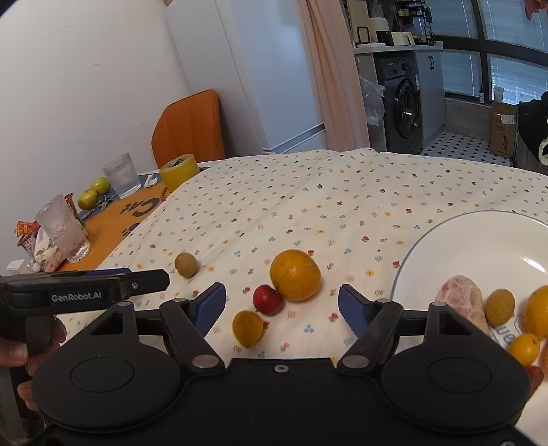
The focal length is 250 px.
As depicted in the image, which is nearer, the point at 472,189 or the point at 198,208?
the point at 472,189

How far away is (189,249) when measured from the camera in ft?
1.016

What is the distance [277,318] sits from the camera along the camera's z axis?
20.3cm

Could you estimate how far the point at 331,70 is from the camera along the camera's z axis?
951mm

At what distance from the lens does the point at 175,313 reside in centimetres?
8.0

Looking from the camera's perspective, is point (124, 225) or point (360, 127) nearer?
point (124, 225)

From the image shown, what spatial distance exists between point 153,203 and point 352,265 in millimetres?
421

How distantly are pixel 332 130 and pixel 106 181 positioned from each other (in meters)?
0.956

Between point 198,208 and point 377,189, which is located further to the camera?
point 198,208

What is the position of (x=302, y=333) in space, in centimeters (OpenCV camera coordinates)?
(1.6, 8.3, 18.6)

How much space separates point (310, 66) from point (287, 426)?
1161 millimetres

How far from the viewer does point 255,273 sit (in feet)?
0.826

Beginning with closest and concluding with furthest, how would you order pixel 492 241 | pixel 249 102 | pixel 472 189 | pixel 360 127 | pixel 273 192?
1. pixel 492 241
2. pixel 472 189
3. pixel 273 192
4. pixel 249 102
5. pixel 360 127

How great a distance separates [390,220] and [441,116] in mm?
2454

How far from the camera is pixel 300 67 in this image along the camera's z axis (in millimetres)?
915

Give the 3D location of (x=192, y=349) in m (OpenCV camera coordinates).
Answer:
(-0.024, 0.033, 0.060)

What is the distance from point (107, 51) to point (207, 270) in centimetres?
128.3

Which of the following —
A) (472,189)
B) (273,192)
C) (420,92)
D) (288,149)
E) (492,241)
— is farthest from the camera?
(420,92)

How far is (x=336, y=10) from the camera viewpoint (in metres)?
0.812

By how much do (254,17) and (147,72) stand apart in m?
0.628

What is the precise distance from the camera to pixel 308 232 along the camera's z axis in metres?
0.280

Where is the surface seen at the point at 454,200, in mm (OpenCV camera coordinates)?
(208, -31, 255)

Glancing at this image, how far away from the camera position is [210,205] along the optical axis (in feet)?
1.287
